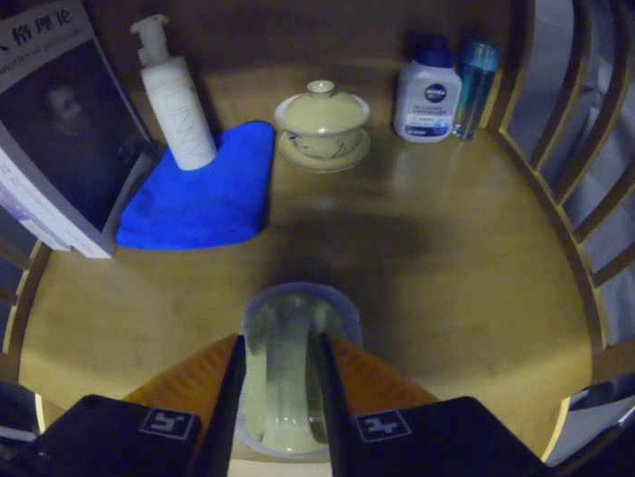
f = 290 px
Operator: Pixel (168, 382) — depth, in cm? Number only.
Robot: 8.8
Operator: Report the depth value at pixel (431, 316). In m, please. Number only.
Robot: 0.185
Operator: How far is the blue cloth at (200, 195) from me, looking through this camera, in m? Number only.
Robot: 0.238
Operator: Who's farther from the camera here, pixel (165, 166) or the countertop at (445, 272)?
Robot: pixel (165, 166)
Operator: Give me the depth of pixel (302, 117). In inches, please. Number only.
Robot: 8.7
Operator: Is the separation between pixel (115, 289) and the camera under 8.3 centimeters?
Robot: No.
